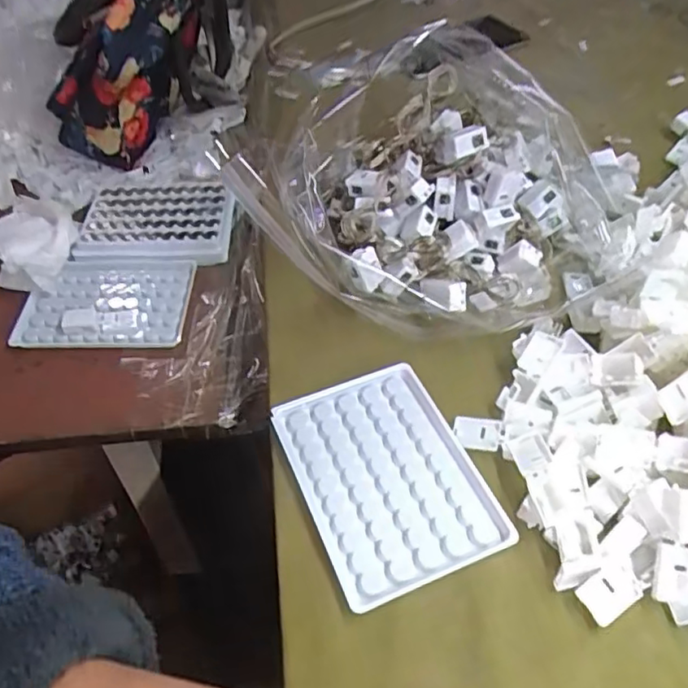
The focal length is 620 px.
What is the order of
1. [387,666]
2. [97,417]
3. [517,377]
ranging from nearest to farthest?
[387,666]
[517,377]
[97,417]

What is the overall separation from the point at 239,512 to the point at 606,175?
55.3 centimetres

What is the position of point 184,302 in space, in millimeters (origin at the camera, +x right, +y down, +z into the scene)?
(-125, -32, 486)

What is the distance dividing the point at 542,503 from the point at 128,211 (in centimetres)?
41.6

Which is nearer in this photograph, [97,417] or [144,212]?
[97,417]

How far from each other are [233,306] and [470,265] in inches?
7.32

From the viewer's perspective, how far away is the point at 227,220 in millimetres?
522

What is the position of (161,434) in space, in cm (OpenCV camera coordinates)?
(-12.7, 6.3, 43.1)

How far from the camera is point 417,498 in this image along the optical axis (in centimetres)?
33.9

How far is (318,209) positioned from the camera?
1.244 feet

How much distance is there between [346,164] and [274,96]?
26.6 cm

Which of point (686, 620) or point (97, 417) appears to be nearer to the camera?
point (686, 620)

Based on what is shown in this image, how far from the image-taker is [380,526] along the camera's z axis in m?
0.33

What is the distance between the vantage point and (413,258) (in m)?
0.43

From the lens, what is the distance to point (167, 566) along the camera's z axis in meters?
0.76

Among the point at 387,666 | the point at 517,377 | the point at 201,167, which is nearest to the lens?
the point at 387,666

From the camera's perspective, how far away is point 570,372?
37.1 centimetres

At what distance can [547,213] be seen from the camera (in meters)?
0.44

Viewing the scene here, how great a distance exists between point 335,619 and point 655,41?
2.251 feet

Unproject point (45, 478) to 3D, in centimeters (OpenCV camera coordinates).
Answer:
(-32.1, 14.5, 66.7)

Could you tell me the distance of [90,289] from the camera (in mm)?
499

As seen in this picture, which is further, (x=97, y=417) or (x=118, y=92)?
(x=118, y=92)

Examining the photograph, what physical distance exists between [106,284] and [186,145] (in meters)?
0.20
